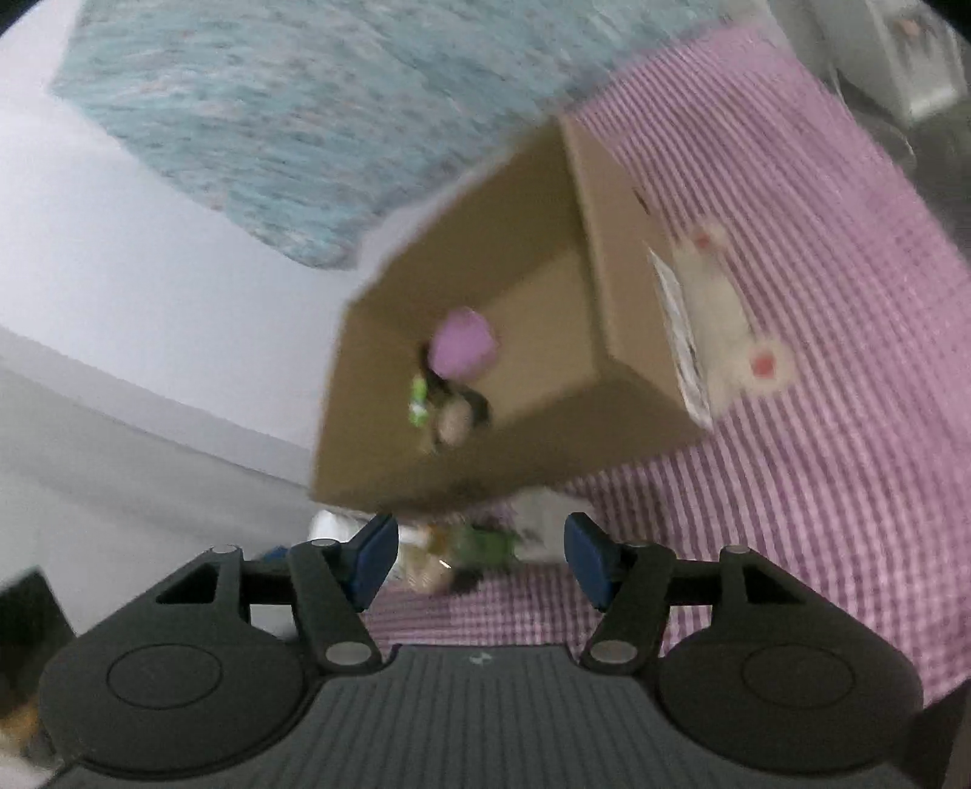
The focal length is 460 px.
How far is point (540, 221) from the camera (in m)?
0.339
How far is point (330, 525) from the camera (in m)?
0.323
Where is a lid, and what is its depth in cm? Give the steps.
Location: (465, 343)
Edge pixels: (439, 377), (485, 318)
Size in the image = √((485 - 439)² + (377 - 318)²) = 75 px
Physical size ≈ 7.1 cm
Depth = focal length · physical size / size in the image = 460 · 7.1 / 75 = 43.5 cm
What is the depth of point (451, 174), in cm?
96.0
